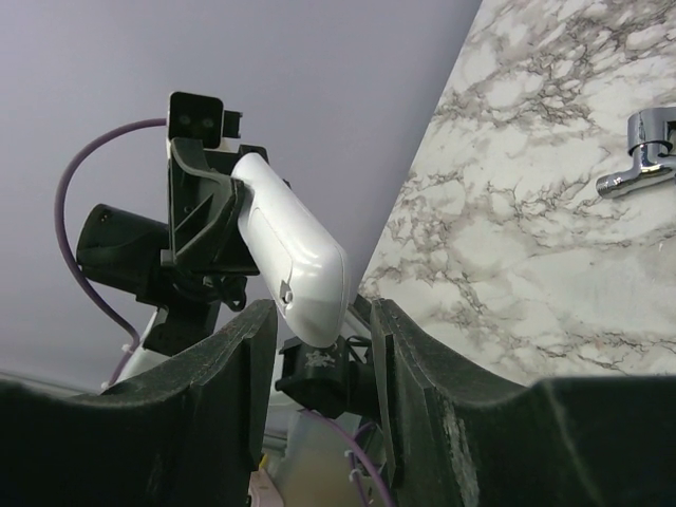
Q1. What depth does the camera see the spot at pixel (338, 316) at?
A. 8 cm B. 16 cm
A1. B.

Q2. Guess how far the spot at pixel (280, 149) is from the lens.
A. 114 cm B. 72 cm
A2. B.

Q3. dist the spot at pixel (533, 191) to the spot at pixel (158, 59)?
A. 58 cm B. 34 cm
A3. A.

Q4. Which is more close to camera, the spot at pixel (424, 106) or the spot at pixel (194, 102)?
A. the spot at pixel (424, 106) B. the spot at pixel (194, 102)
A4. B.

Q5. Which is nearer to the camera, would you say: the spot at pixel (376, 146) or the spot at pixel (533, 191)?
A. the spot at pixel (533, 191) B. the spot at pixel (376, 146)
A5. A.

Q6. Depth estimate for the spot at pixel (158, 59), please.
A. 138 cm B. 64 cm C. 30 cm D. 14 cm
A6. B.

